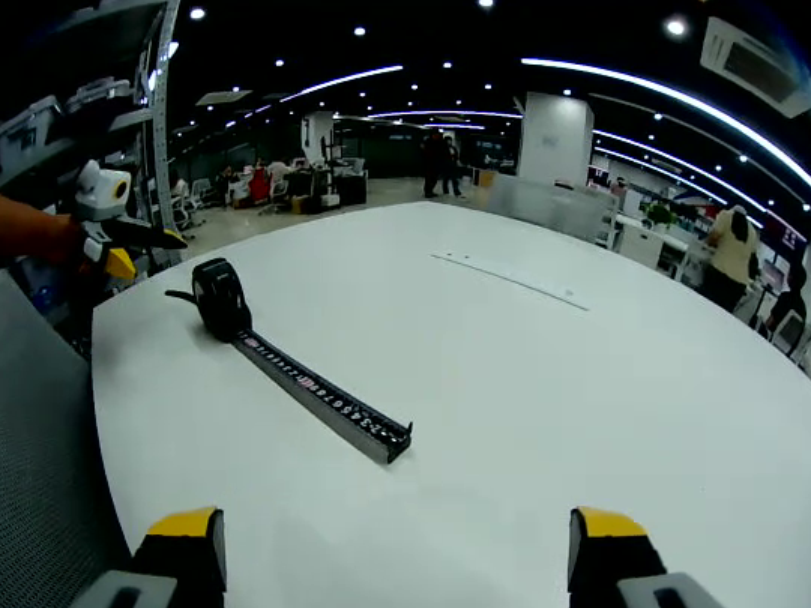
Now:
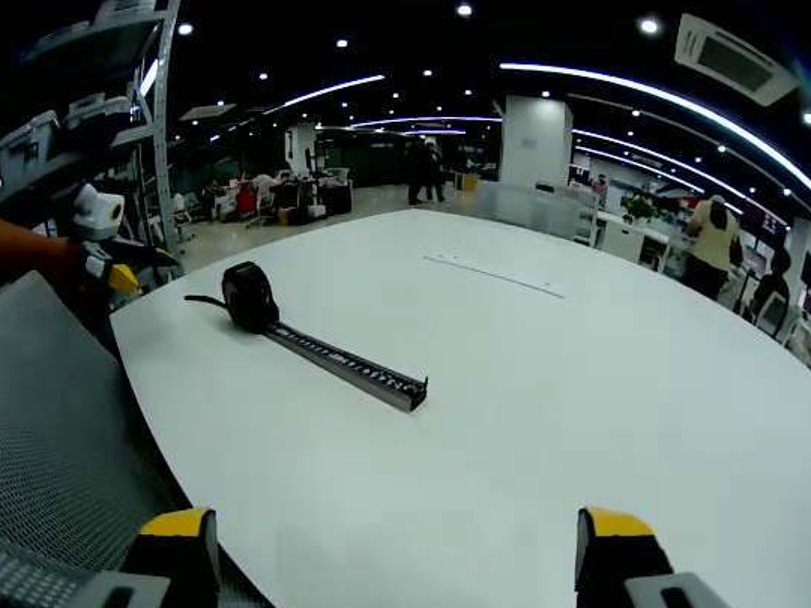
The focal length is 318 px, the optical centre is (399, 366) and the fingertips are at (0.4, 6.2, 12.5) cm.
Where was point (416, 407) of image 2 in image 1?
[395, 459]
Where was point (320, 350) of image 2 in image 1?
[289, 370]
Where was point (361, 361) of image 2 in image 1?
[333, 389]
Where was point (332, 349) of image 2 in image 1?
[302, 369]
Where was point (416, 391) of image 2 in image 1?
[396, 440]
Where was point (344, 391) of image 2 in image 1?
[313, 426]
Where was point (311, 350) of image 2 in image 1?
[280, 369]
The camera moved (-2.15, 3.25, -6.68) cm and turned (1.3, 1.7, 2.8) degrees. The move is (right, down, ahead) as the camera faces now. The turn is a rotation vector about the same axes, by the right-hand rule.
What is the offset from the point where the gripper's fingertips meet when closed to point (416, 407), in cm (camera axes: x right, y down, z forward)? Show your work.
In image 1: (395, 459)
Lens distortion: small
Without the rotation = (395, 459) rotated by (-1.3, -1.7, -2.8) degrees = (390, 467)
Shift in y = 467 − 407 = 60 px
Pixels from centre = 467 − 366 = 101 px
Depth = (focal length × move down − pixels from centre × move ahead) ÷ shift = (318 × 3.25 − 101 × (-6.68)) ÷ 60 = (1033.5 − (-674.68)) ÷ 60 = 1708.18 ÷ 60 = 28.5 cm
Right of the camera = (x − centre x) × depth ÷ focal length = (416 − 399) × 28.5 ÷ 318 = 1.5 cm
Down from the camera = (y − centre y) × depth ÷ focal length = (407 − 366) × 28.5 ÷ 318 = 3.7 cm
From the fingertips = (right, down, depth) − fingertips = (1.5, 3.7, 28.5) − (0.4, 6.2, 12.5) = (1.1, -2.5, 16.0) cm
Between the fingers? no
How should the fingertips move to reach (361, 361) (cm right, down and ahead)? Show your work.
In image 1: (333, 389)
Lens distortion: small
Without the rotation = (333, 389) rotated by (-1.3, -1.7, -2.8) degrees = (324, 400)
Shift in y = 400 − 361 = 39 px
Pixels from centre = 400 − 366 = 34 px
Depth = (focal length × move down − pixels from centre × move ahead) ÷ shift = (318 × 3.25 − 34 × (-6.68)) ÷ 39 = (1033.5 − (-227.12)) ÷ 39 = 1260.62 ÷ 39 = 32.3 cm
Right of the camera = (x − centre x) × depth ÷ focal length = (361 − 399) × 32.3 ÷ 318 = -3.9 cm
Down from the camera = (y − centre y) × depth ÷ focal length = (361 − 366) × 32.3 ÷ 318 = -0.5 cm
From the fingertips = (right, down, depth) − fingertips = (-3.9, -0.5, 32.3) − (0.4, 6.2, 12.5) = (-4.3, -6.7, 19.8) cm
Between the fingers? no
